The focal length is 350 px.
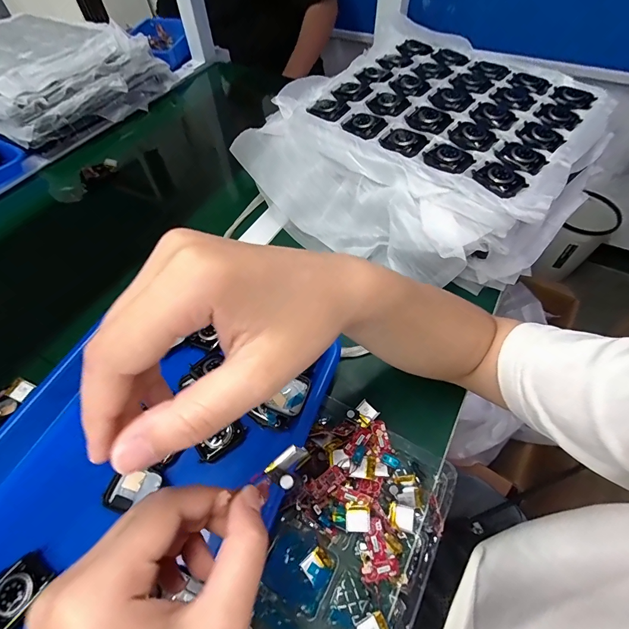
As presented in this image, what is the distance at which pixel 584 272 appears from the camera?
1114 millimetres

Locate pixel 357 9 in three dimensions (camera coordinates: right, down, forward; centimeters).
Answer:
(11.7, -82.4, 95.6)

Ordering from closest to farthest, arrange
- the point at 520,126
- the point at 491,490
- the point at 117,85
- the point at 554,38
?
the point at 520,126 < the point at 491,490 < the point at 117,85 < the point at 554,38

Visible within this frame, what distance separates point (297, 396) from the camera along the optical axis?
32.5 centimetres

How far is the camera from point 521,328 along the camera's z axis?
0.925 feet

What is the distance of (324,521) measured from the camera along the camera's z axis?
292 millimetres

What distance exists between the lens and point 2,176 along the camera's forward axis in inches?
22.08

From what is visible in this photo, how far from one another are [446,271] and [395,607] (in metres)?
0.29

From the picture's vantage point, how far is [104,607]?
0.12m

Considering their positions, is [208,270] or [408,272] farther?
[408,272]

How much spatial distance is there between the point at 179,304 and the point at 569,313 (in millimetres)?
992

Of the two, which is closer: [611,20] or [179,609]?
[179,609]

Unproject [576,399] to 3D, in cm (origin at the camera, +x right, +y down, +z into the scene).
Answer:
(17.1, 5.6, 23.0)

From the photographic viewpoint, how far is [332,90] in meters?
0.45

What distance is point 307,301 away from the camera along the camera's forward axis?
0.15 meters

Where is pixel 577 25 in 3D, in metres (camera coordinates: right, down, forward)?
(0.522, -0.574, 0.702)

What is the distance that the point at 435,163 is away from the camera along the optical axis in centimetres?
36.2

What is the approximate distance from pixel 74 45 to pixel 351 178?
1.938 feet

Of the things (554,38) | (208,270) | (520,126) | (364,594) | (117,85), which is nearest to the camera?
(208,270)

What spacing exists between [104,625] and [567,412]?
26.8 cm

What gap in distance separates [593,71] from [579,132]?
53.2cm

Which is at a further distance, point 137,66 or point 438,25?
point 438,25

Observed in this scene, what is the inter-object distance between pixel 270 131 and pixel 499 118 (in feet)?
0.88
